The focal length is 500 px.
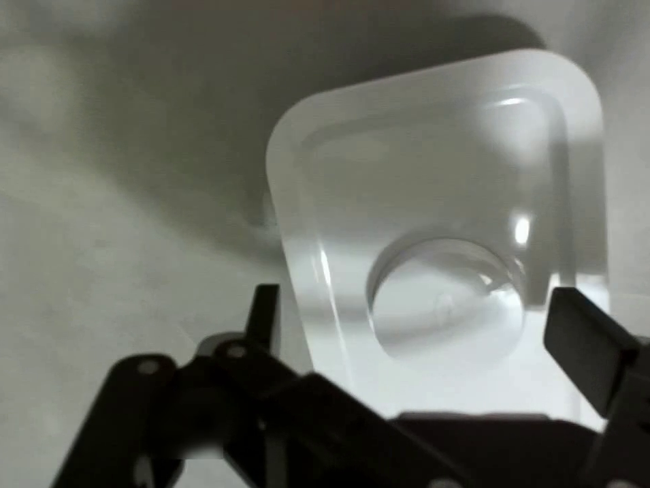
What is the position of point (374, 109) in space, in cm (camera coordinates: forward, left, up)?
(16.7, -1.6, 4.5)

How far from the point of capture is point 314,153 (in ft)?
0.588

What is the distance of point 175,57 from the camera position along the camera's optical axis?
0.191 metres

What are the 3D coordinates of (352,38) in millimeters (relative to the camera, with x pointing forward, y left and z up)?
(180, -10, 74)

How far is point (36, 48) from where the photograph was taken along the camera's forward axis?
0.646 feet

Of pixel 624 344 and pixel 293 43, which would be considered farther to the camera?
pixel 293 43

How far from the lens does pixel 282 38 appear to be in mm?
183

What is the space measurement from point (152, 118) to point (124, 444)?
14.9 centimetres

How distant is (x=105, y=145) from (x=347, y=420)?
0.172 m

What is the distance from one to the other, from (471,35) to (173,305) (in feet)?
0.562

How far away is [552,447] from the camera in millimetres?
88

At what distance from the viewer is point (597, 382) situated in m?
0.132

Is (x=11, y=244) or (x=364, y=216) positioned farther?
(x=11, y=244)

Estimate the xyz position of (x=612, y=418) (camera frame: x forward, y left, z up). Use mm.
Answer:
(87, -50, -30)

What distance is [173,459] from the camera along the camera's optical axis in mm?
112

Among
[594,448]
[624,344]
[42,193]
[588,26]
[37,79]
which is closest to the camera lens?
[594,448]

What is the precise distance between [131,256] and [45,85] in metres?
0.079

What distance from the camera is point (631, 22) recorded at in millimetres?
166

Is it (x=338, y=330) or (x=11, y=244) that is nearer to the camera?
(x=338, y=330)

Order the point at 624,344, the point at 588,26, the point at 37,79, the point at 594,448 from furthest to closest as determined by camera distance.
the point at 37,79 > the point at 588,26 > the point at 624,344 > the point at 594,448

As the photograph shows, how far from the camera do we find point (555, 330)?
15.6 centimetres

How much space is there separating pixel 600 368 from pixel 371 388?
9.0 centimetres

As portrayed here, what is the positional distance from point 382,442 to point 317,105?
0.118 metres
